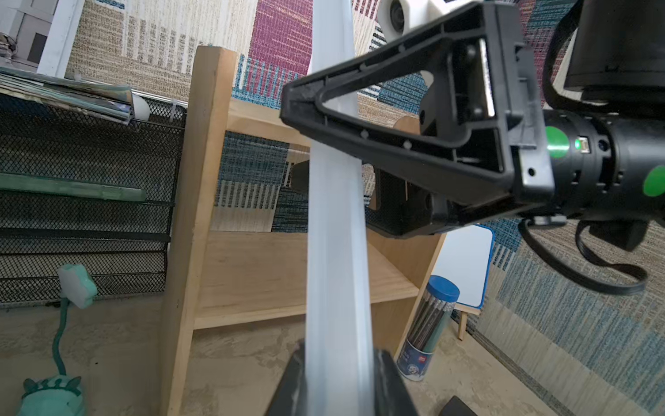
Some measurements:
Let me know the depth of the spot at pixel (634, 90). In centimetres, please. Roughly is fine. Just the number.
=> 13
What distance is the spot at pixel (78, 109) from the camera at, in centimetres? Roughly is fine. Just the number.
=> 34
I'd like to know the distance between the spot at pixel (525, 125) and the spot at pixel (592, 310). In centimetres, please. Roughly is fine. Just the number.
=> 82
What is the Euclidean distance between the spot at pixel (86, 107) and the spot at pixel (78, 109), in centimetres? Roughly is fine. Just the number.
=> 1
